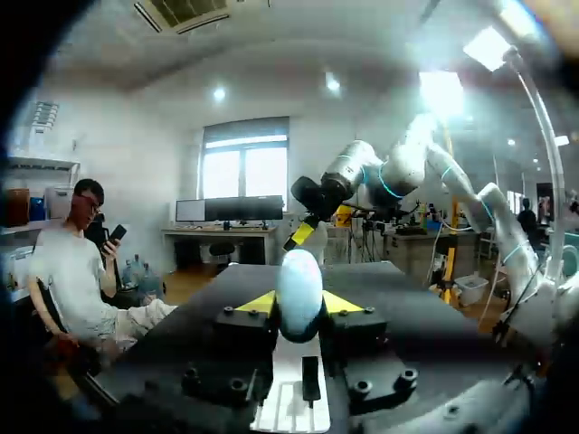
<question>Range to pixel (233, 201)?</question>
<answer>2.57 m</answer>
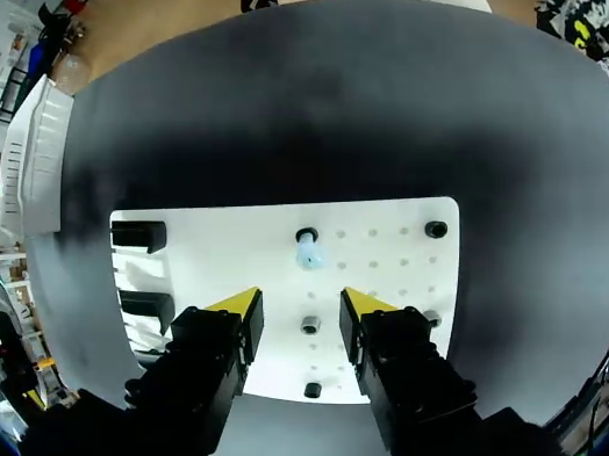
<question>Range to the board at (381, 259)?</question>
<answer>0.15 m</answer>
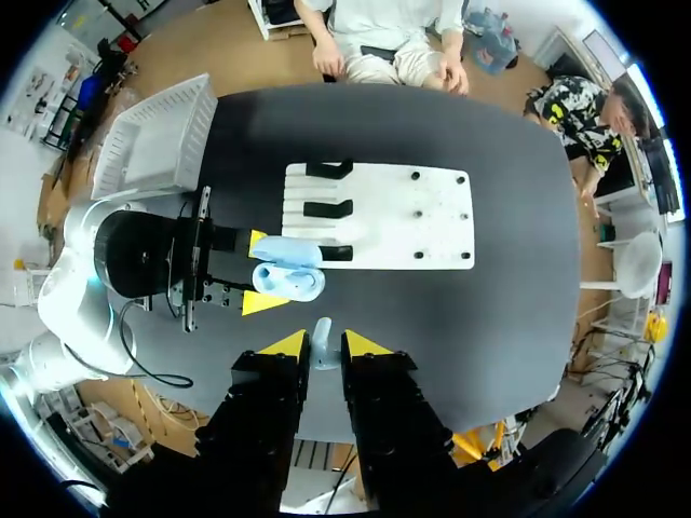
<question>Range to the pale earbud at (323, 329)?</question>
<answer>0.11 m</answer>
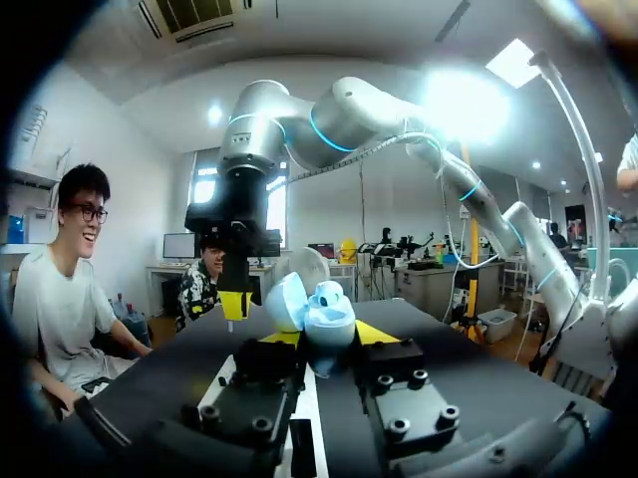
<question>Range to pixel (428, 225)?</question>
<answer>2.88 m</answer>
